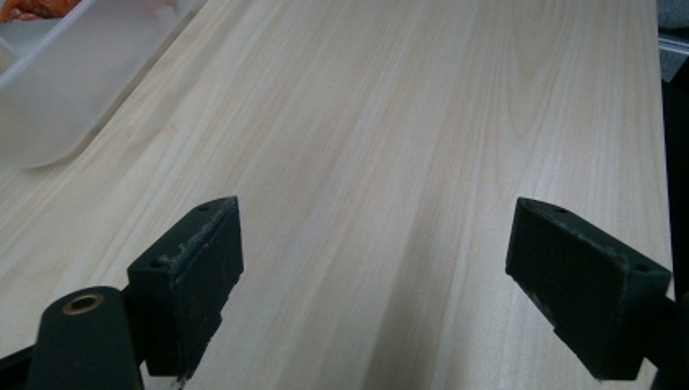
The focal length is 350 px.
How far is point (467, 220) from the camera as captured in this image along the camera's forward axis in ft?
0.511

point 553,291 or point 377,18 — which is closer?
point 553,291

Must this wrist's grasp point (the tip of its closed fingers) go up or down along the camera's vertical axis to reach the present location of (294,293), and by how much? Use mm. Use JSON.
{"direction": "down", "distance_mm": 32}

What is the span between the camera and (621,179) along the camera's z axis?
0.164m

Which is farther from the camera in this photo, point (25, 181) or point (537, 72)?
point (537, 72)

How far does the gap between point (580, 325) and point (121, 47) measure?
0.728 ft

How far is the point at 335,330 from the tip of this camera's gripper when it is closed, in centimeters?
5.1

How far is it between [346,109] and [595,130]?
12.7 centimetres

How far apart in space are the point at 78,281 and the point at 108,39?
0.375 feet

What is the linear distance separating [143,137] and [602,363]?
0.651ft

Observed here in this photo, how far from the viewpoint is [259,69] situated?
0.200 meters

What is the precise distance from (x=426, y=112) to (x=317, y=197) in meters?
0.074

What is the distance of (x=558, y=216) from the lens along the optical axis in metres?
0.081

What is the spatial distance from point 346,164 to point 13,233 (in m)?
0.152

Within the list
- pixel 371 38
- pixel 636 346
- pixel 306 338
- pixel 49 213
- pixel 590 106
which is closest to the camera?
pixel 636 346

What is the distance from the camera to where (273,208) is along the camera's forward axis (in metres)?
0.160

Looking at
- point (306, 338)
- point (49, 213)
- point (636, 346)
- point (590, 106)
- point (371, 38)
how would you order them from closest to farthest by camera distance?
point (636, 346)
point (306, 338)
point (49, 213)
point (590, 106)
point (371, 38)

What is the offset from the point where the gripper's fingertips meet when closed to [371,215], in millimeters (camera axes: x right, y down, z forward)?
(2, 1, 44)

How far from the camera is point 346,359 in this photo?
5.13 inches

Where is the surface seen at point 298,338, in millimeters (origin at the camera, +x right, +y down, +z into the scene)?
(-18, 55, 134)

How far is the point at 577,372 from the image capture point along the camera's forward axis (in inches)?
5.01

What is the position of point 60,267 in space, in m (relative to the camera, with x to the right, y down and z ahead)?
(-0.120, 0.030, 0.148)

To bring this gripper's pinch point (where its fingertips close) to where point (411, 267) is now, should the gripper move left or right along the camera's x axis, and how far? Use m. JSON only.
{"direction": "right", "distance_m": 0.018}

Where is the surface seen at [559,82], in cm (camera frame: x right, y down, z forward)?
(11.9, -6.3, 19.3)

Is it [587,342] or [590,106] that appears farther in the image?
[590,106]

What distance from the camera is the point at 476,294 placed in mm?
141

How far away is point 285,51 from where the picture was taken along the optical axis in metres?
0.206
